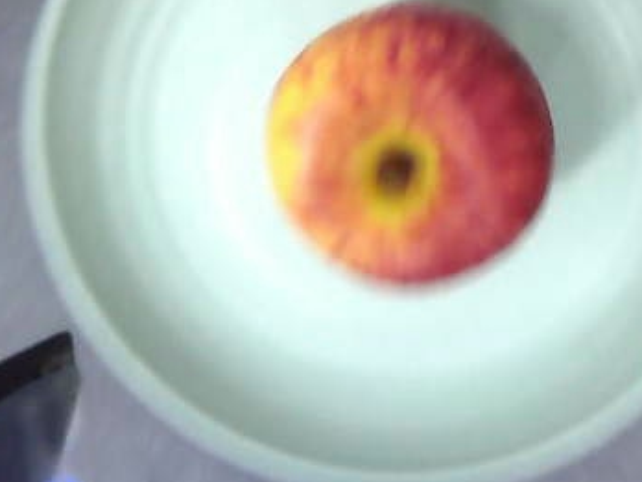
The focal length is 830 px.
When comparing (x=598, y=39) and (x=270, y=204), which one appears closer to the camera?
(x=598, y=39)

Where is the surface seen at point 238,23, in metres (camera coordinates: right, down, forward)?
(-0.024, -0.064, 0.242)

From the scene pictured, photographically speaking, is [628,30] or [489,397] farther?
[489,397]

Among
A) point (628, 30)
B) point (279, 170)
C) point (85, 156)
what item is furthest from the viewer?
point (85, 156)

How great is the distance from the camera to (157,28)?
24.0cm

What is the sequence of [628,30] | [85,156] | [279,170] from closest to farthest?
[279,170] → [628,30] → [85,156]

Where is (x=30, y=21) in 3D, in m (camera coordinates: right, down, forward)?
(-0.088, -0.067, 0.257)

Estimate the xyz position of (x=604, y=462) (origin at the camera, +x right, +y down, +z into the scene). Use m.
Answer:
(0.091, 0.071, 0.267)

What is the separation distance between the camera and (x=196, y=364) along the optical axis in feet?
0.855

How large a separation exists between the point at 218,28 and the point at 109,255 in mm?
75

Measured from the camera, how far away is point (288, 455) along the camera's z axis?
255 mm

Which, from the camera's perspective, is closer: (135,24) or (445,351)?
(135,24)

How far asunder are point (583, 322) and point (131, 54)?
0.155m

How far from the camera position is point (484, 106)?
0.580ft

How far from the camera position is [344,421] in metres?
0.262

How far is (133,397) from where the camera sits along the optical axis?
0.927ft

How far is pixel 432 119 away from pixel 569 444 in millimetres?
118

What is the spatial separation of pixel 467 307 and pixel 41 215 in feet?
0.422

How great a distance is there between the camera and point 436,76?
6.92 inches

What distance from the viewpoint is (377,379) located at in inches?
10.36

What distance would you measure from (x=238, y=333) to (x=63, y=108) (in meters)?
0.085

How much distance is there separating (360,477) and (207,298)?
0.234 ft

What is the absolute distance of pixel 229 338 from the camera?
264 mm
